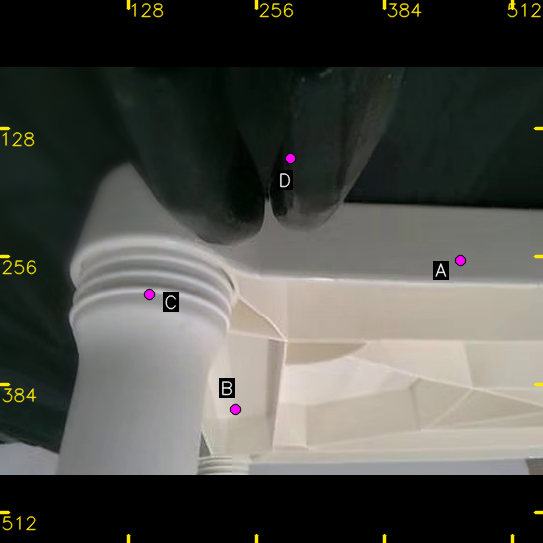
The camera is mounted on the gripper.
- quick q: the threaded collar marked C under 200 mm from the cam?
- Yep.
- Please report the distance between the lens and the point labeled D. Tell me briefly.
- The camera is 66 mm from the point labeled D.
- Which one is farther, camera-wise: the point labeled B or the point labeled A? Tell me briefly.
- My answer is the point labeled B.
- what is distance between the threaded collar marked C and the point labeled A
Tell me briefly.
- I'd say 88 mm.
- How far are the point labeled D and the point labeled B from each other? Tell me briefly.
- That's roughly 299 mm.
